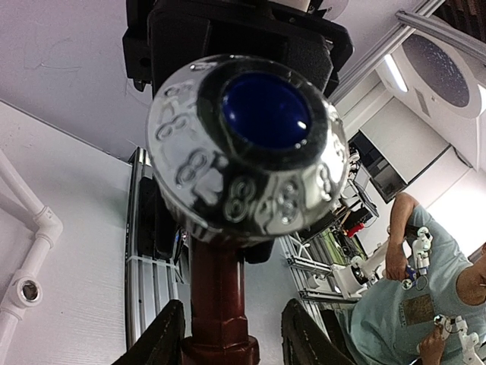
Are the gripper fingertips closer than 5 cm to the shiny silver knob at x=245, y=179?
No.

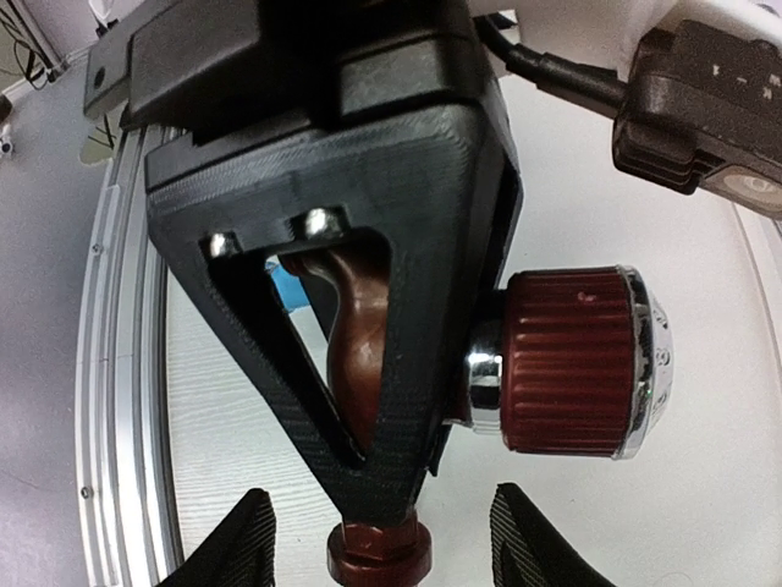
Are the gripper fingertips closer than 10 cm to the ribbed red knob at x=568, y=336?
Yes.

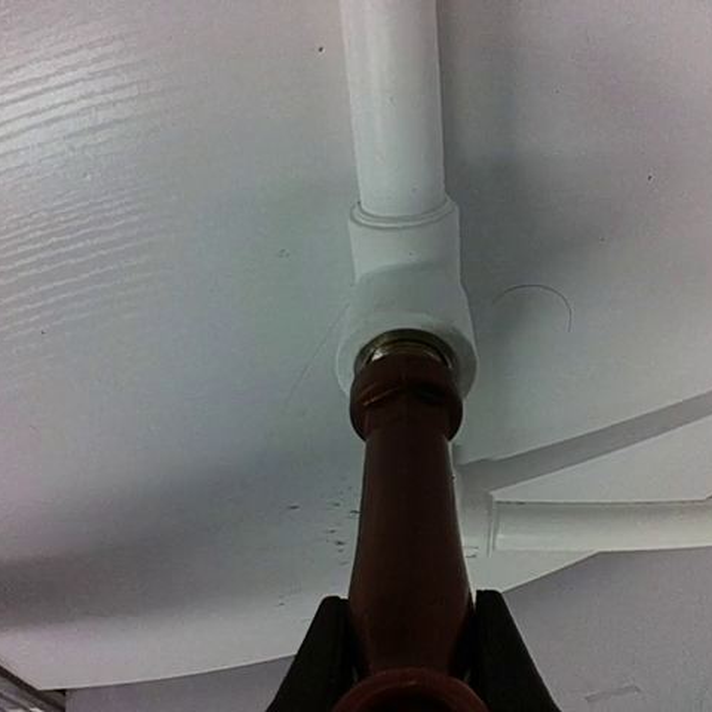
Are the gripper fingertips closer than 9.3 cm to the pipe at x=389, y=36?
No.

